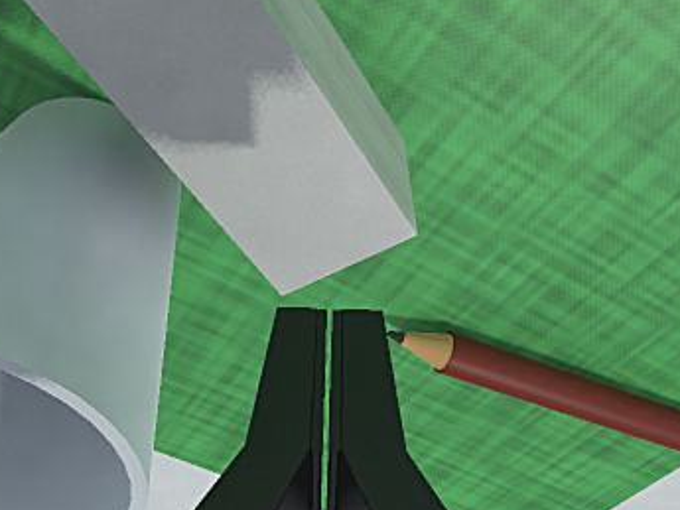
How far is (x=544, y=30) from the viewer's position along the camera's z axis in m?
0.18

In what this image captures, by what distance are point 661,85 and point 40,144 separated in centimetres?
15.9

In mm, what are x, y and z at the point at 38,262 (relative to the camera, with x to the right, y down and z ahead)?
(-56, 1, 130)

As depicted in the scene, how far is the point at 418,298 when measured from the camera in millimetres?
238

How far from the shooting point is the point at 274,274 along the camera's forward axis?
0.569 feet

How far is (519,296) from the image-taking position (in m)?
0.24

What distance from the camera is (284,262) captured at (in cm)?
17.1

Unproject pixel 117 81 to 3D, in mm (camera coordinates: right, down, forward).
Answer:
(-45, -35, 141)

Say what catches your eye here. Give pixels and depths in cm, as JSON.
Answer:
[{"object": "marker", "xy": [568, 392], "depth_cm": 24.9}, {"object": "cup", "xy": [22, 302], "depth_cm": 12.1}, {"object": "block", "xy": [233, 73], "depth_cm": 14.0}]

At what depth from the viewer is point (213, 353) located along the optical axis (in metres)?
0.26

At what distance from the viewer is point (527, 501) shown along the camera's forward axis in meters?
0.31

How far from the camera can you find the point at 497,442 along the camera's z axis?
0.944ft

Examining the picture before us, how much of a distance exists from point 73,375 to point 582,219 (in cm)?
15.7
